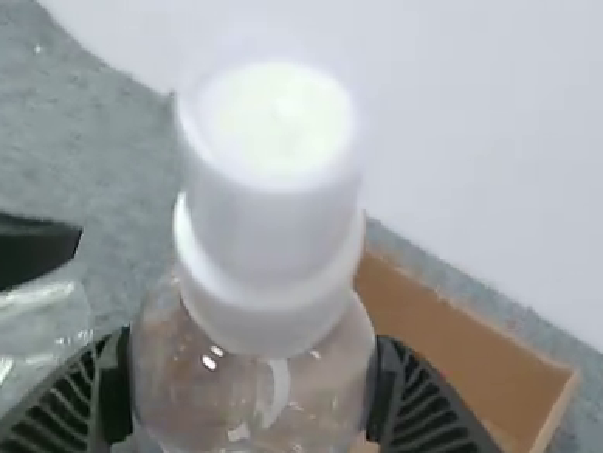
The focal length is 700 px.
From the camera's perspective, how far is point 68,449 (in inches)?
3.71

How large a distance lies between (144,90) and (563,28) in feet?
1.203

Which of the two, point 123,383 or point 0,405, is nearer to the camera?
point 123,383

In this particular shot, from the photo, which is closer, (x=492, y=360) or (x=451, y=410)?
(x=451, y=410)

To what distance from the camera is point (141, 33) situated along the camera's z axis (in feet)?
2.126

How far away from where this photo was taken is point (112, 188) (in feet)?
1.593

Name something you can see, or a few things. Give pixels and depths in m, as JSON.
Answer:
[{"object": "bottle", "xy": [250, 433], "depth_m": 0.117}]

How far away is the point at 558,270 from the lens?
19.75 inches

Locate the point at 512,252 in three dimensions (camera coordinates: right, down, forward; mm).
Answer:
(151, 18, 515)

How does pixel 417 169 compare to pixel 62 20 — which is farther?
pixel 62 20

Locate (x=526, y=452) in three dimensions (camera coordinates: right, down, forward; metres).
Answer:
(0.100, 0.101, 0.323)

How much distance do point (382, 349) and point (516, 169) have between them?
0.400 m

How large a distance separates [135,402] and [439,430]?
52 millimetres

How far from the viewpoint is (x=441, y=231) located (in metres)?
0.541

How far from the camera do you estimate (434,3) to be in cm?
49.7

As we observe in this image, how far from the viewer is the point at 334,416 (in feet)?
0.394

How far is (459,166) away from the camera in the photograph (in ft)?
1.705

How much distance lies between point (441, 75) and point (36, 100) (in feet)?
1.070
